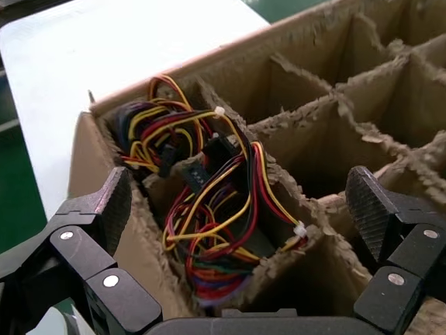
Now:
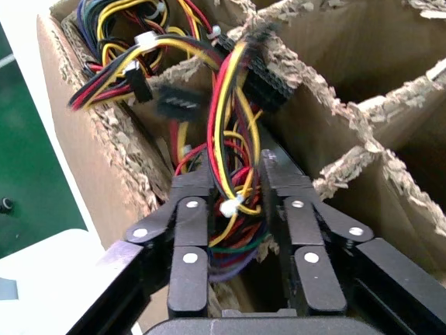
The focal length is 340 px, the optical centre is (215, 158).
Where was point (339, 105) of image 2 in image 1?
[304, 199]
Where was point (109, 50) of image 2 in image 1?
[137, 146]
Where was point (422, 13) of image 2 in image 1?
[362, 137]
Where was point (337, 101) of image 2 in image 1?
[303, 196]
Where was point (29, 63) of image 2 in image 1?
[34, 138]
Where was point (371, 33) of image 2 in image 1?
[329, 146]
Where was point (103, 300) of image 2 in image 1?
on the gripper
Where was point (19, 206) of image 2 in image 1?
out of view
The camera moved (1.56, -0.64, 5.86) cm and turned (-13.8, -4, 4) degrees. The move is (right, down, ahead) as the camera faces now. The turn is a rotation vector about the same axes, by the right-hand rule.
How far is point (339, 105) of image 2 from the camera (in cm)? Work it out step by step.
Match in image 1: (304, 199)
Lens distortion: small
Corrected for the turn = (304, 199) rotated by (13.8, 4, -4) degrees = (330, 109)
Shift in x = 330 − 339 = -9 px, too small to triangulate
Depth by eye ≈ 16.7 cm
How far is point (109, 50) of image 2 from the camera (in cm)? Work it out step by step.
Match in image 1: (137, 146)
Lens distortion: small
Corrected for the turn = (137, 146) rotated by (13.8, 4, -4) degrees = (156, 67)
Shift in x = 156 − 109 = 47 px
Pixels from centre = 156 − 215 = -59 px
Depth = (focal length × move right − pixels from centre × move ahead) / shift = (340 × 1.56 − (-59) × 5.86) / 47 = (530.4 − (-345.74)) / 47 = 876.14 / 47 = 18.6 cm
